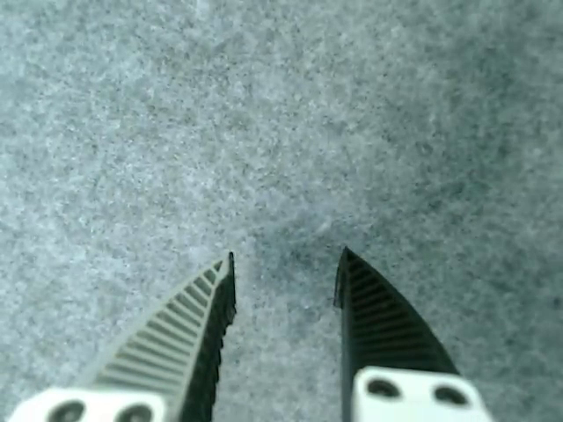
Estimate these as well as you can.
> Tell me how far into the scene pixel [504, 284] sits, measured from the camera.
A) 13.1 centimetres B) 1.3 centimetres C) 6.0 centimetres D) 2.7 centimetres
A
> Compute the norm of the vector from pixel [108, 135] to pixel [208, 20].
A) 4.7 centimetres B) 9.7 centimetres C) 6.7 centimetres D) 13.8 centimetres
A
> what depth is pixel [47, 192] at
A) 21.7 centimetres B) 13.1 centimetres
B
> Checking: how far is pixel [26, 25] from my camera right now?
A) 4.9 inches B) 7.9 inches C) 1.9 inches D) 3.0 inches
A
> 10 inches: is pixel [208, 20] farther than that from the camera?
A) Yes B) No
B
